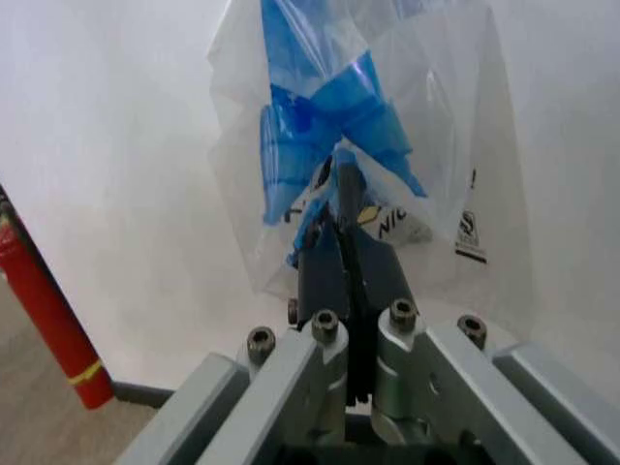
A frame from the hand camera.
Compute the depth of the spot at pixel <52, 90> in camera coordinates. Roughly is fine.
52 centimeters
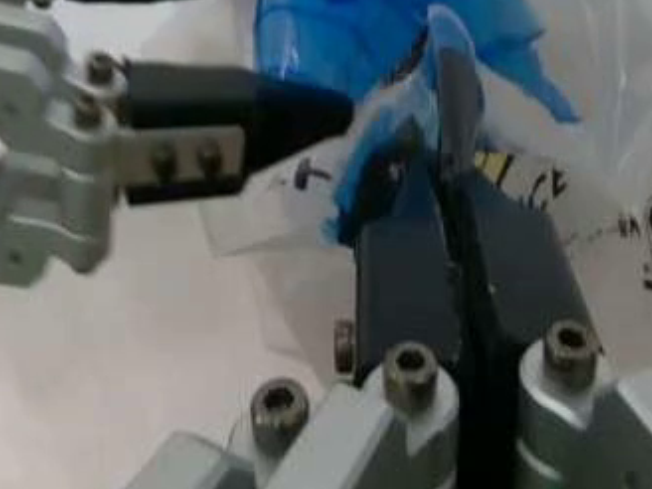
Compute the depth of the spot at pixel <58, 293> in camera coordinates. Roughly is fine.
63 centimeters
